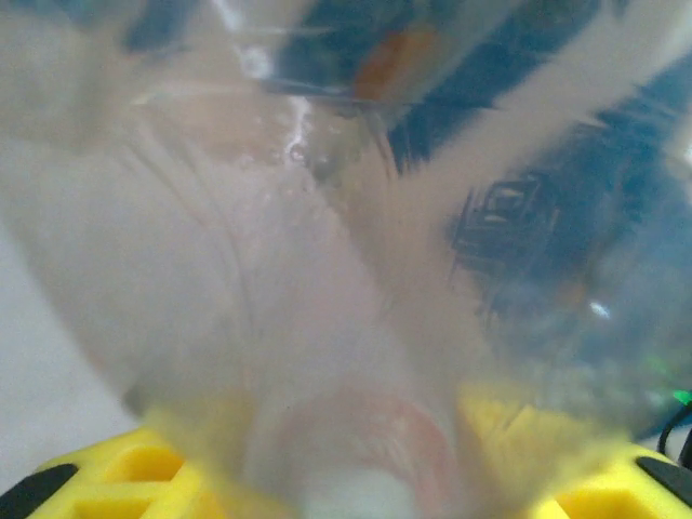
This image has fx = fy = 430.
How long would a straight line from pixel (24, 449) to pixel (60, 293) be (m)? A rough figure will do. 0.13m
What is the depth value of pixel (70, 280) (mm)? 393mm
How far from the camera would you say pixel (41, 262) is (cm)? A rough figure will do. 39cm
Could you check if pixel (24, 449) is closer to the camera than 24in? yes
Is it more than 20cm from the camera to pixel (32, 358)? yes
